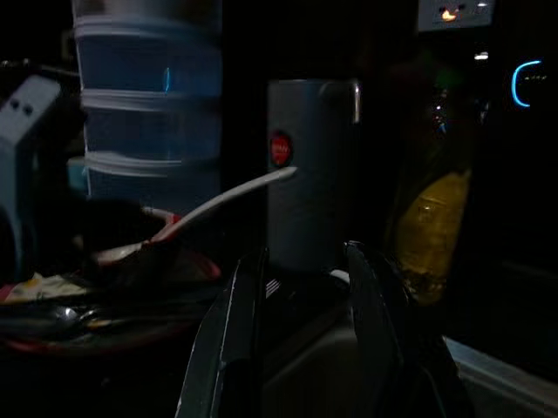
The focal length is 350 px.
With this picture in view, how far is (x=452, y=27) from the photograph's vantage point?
0.426 m

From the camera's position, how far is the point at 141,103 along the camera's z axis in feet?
1.823

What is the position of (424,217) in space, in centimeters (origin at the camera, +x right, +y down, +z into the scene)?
(16.4, 1.7, 40.3)

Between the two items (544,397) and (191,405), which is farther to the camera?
(544,397)

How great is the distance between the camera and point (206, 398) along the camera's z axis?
0.061m

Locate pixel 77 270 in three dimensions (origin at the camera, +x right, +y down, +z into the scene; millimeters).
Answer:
(-143, 48, 249)

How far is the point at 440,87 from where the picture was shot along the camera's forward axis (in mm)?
388

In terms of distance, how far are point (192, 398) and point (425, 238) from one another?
0.388 m

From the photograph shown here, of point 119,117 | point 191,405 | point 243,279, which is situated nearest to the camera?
point 191,405

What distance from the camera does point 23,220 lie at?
19.5 cm

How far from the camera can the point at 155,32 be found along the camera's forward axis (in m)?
0.550

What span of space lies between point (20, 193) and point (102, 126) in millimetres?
405

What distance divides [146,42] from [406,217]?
46.5 centimetres

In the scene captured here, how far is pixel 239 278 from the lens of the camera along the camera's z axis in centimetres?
8.7

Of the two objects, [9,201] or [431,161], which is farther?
[431,161]

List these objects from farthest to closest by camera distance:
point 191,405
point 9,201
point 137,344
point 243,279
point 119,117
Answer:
point 119,117 → point 137,344 → point 9,201 → point 243,279 → point 191,405

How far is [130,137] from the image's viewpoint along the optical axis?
554 millimetres

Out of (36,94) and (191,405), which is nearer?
(191,405)

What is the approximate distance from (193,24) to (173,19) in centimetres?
3.1

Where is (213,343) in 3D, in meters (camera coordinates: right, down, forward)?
(-0.014, 0.028, 0.071)

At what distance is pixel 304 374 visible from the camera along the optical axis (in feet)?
1.137

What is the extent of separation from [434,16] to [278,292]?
0.390 m

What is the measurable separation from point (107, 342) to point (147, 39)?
46.0 cm
